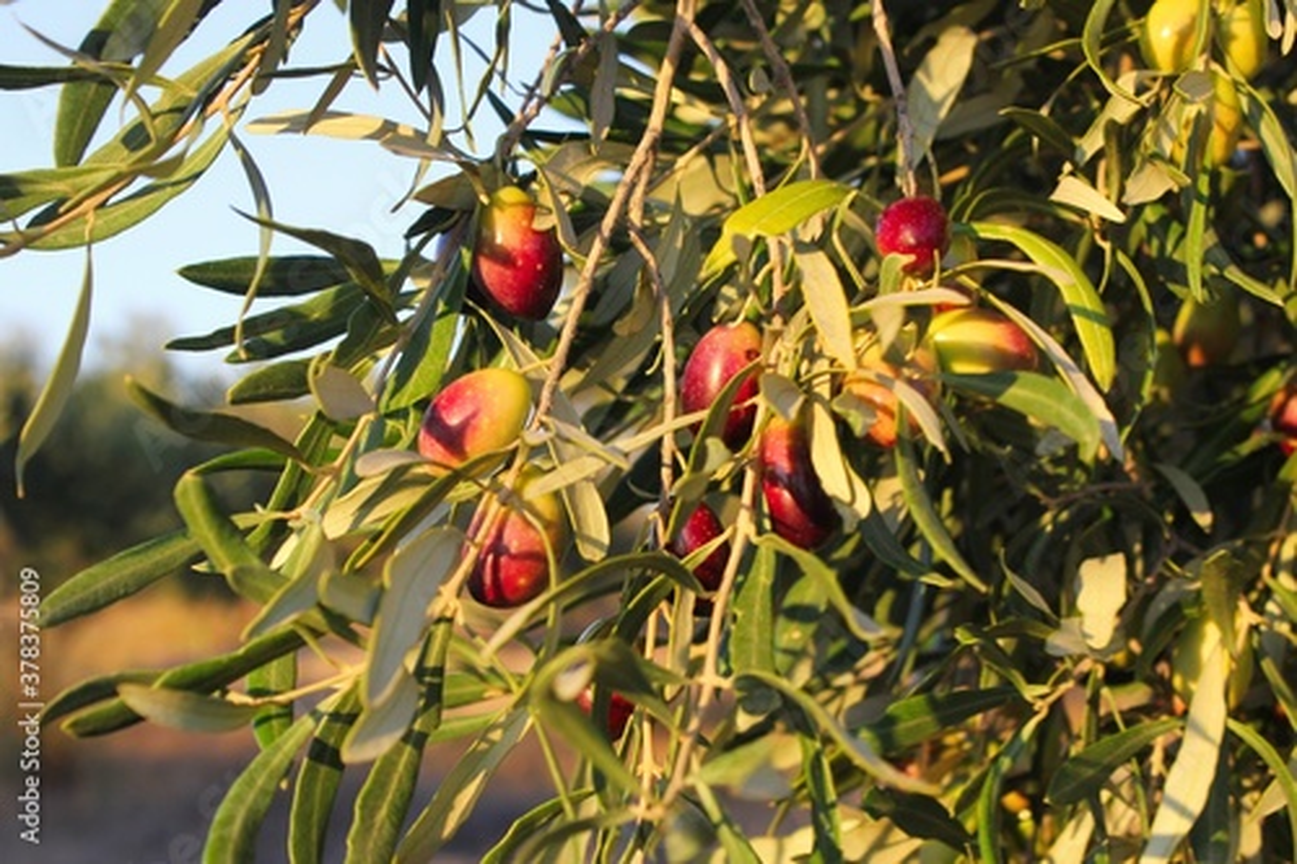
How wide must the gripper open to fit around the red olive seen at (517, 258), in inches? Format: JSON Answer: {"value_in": 0.7}
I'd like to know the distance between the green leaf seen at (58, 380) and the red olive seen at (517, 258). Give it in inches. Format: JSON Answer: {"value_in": 4.0}
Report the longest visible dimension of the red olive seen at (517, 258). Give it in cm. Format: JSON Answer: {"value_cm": 2.7}
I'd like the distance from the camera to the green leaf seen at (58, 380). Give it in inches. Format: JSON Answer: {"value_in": 17.6}
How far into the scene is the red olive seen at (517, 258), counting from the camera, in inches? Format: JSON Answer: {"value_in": 19.9}
